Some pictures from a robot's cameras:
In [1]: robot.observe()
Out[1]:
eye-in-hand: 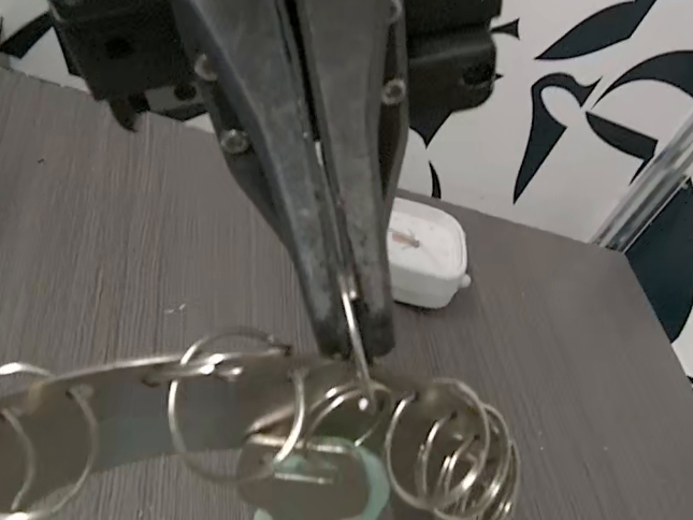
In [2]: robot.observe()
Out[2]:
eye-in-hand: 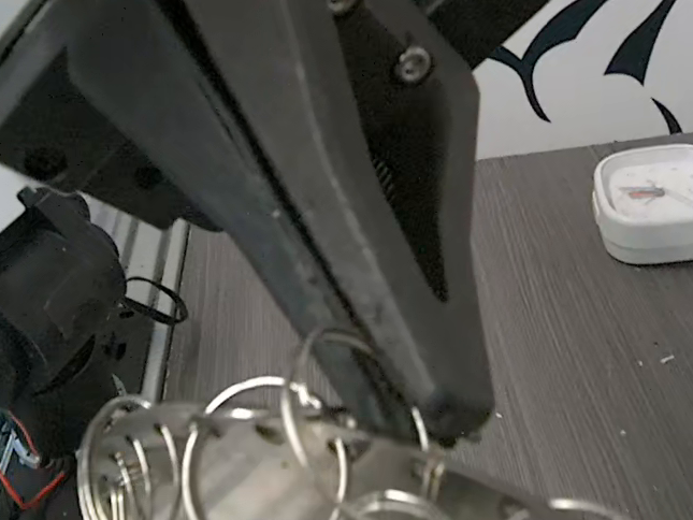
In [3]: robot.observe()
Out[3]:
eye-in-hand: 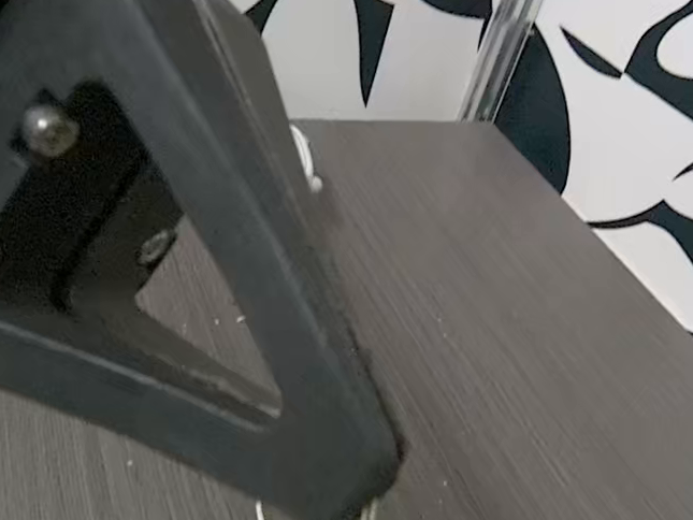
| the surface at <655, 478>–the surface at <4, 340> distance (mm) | 455 |
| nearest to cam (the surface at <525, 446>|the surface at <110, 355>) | surface at <110, 355> |
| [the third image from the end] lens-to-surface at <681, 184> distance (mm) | 849 |
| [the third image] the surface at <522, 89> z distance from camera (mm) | 814 |
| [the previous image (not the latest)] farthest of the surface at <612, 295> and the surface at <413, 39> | surface at <612, 295> |
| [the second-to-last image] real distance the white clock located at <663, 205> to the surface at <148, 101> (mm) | 486 |
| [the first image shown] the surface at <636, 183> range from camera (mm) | 879 |
